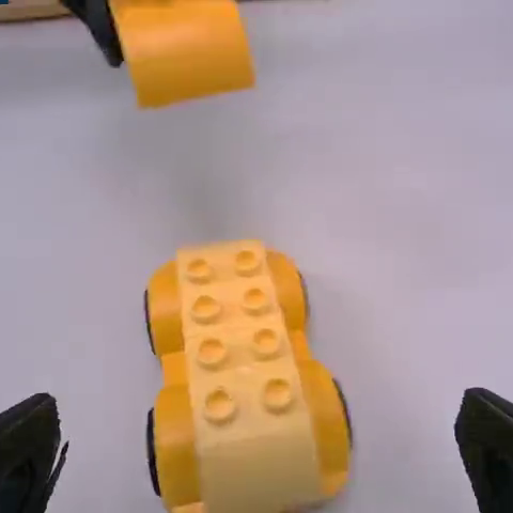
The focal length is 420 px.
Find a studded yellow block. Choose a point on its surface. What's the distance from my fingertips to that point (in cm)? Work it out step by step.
Where the fingertips would meet: pixel (260, 415), depth ≈ 9.5 cm
Studded yellow block: pixel (260, 446), depth ≈ 11.4 cm
Forward = object depth - fingertip depth = 11.4 - 9.5 = 1.9 cm
Right of the fingertips ≈ 0.0 cm
Down from the fingertips ≈ 1.6 cm
Straight-line distance = sqrt(forward^2 + right^2 + down^2) = sqrt(1.9^2 + 0.0^2 + 1.6^2) = 2.5 cm
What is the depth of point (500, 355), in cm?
17.5
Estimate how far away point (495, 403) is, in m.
0.082
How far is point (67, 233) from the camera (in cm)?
21.3
